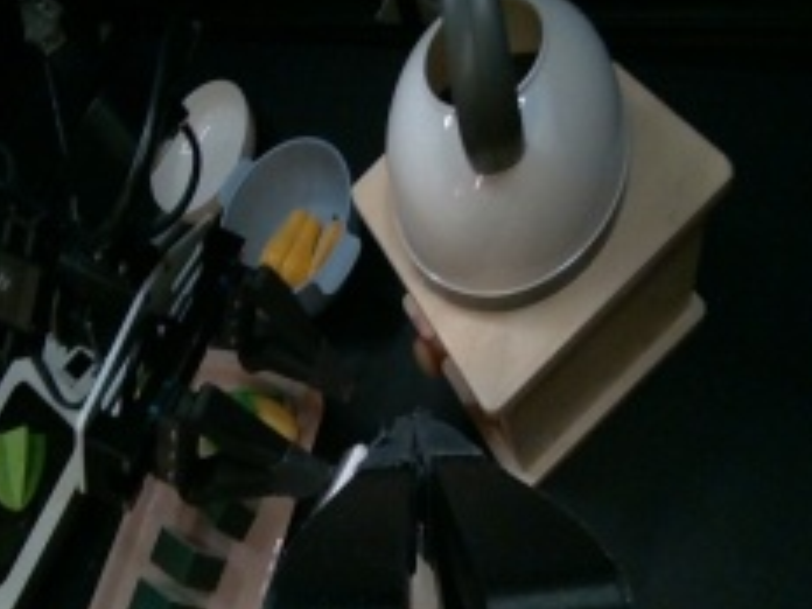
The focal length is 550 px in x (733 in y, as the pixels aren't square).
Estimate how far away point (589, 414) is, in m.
0.341
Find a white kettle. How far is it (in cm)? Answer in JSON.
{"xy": [509, 141], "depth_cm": 21.6}
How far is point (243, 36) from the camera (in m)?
0.632
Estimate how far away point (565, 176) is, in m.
0.236
